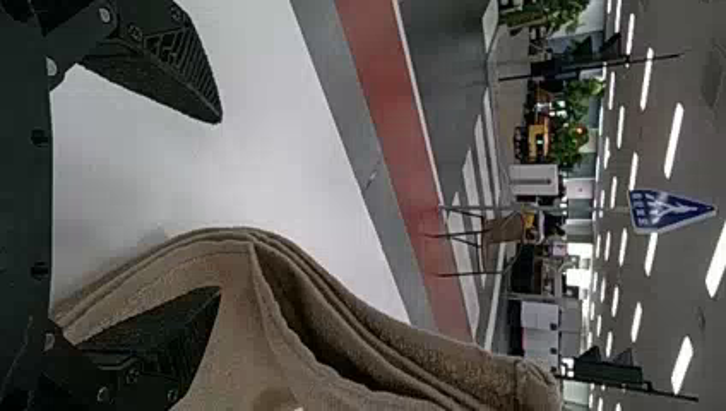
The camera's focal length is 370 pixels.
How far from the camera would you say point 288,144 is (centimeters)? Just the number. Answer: 34.8
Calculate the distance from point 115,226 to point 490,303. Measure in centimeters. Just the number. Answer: 670.9
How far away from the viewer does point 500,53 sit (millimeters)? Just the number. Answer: 6944
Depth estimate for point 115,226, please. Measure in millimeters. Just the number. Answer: 211
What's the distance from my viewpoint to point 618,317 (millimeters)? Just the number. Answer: 7434
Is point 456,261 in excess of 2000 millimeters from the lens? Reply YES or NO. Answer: YES.
